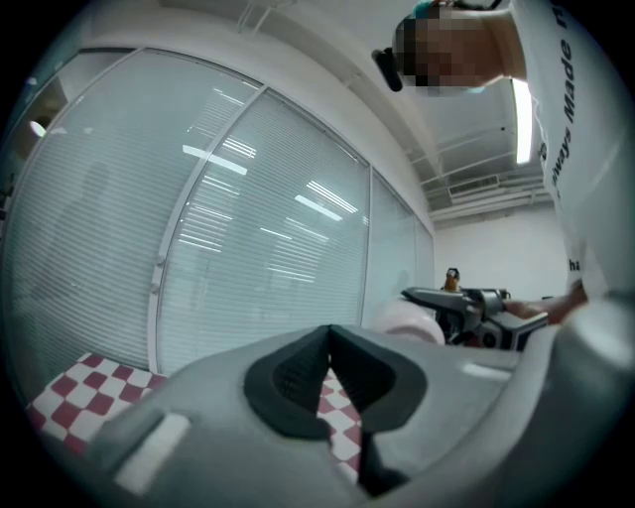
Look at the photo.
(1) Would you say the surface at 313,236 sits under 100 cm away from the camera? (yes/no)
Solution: Yes
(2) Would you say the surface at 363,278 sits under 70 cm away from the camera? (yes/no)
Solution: No
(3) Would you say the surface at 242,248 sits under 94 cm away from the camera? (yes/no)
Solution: Yes
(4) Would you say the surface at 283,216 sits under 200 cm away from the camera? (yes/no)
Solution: Yes
